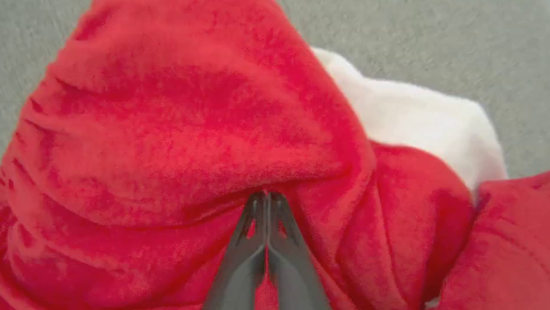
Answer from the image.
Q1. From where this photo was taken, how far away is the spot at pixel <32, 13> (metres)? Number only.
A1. 0.125

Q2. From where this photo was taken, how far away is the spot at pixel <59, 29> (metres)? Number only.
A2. 0.125

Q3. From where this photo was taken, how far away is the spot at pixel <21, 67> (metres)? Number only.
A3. 0.124

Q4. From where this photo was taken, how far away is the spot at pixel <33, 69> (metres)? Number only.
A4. 0.125

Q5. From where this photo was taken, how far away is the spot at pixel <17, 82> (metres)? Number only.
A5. 0.124

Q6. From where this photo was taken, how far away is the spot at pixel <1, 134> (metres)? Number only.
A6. 0.122

